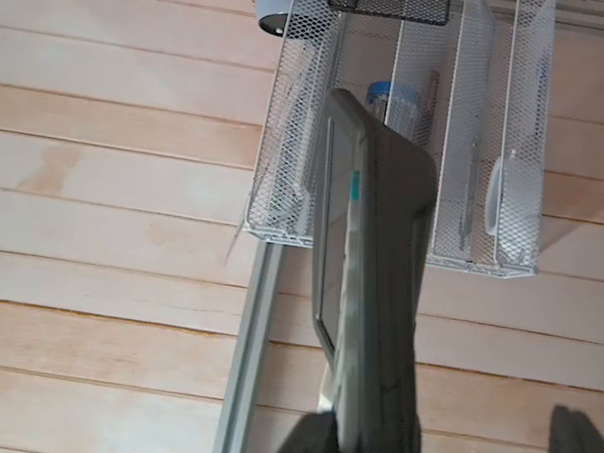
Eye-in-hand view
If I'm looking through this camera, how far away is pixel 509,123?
Roughly 57 centimeters.
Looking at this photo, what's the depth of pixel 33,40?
Somewhere near 81 centimeters.
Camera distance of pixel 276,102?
57 centimeters, roughly.
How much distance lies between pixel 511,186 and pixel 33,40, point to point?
approx 65 centimeters
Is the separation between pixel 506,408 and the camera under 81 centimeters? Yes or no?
yes
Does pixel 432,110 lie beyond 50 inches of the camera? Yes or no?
no
